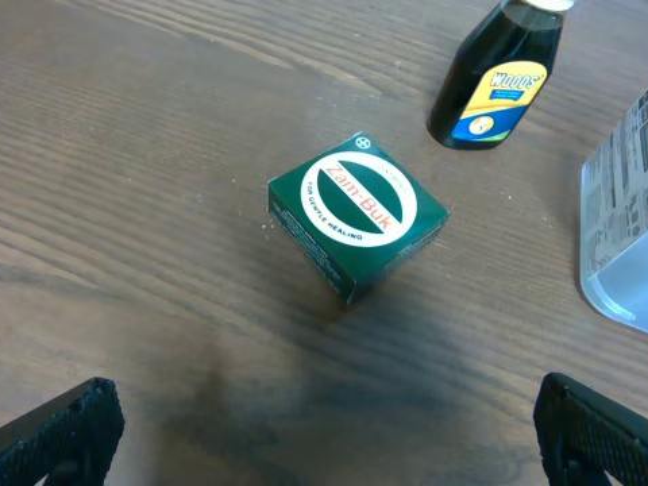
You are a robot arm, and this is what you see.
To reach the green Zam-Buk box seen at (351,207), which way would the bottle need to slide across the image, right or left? Left
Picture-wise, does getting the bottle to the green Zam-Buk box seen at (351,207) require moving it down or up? Down
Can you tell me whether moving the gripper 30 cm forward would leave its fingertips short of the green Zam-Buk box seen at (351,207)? No
